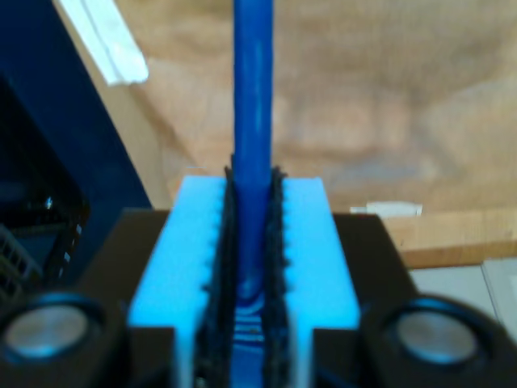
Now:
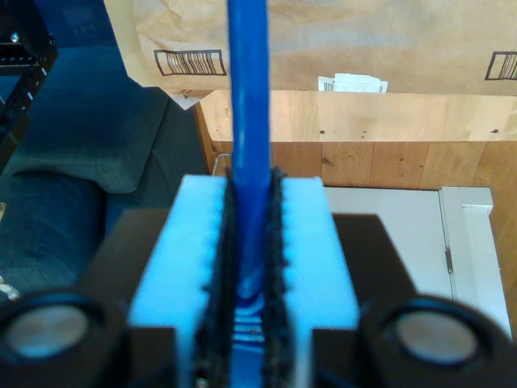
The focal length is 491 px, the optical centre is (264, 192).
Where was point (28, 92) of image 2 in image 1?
[65, 252]
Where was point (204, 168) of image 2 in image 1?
hidden
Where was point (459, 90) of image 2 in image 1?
[497, 206]
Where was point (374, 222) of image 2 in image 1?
on the gripper
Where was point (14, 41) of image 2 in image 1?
[48, 207]
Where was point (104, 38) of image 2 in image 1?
[135, 189]
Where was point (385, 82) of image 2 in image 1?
[420, 205]
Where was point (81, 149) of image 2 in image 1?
hidden
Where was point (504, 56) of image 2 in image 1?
out of view
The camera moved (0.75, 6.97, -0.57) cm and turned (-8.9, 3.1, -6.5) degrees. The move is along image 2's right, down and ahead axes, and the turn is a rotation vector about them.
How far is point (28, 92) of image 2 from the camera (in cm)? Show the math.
Match in image 1: (65, 252)
Lens distortion: small
Corrected for the turn = (65, 252) rotated by (8.9, -3.1, 6.5) degrees = (33, 151)
Parallax in y = 151 - 92 = 59 px
Pixels from centre = 151 - 192 = -41 px
Depth = (focal length * move down - pixels from centre * move ahead) / parallax = (491 * 6.97 - (-41) * (-0.57)) / 59 = (3422.27 - 23.37) / 59 = 3398.9 / 59 = 57.6 cm
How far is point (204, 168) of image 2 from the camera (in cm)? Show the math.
Match in image 1: hidden, so can't triangulate
Estimated depth: about 187.7 cm
